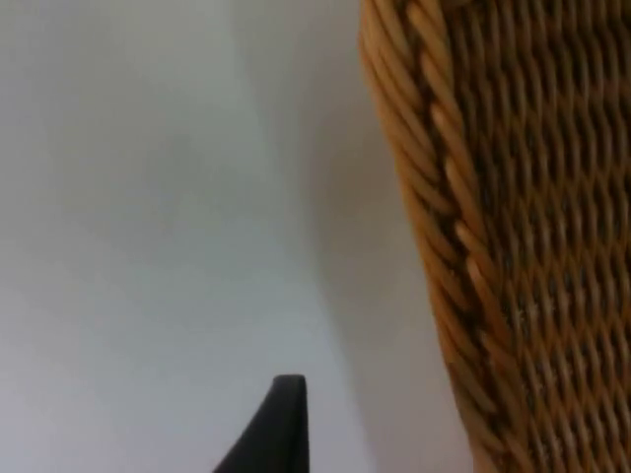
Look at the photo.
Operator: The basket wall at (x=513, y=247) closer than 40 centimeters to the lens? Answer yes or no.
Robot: Yes
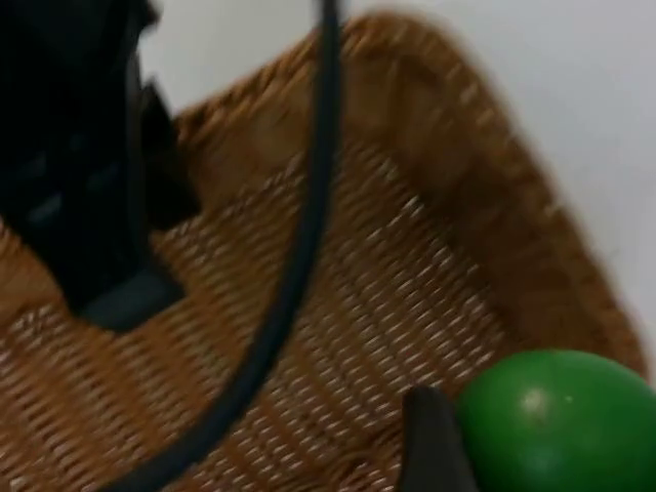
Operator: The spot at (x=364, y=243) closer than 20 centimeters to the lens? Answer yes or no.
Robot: No
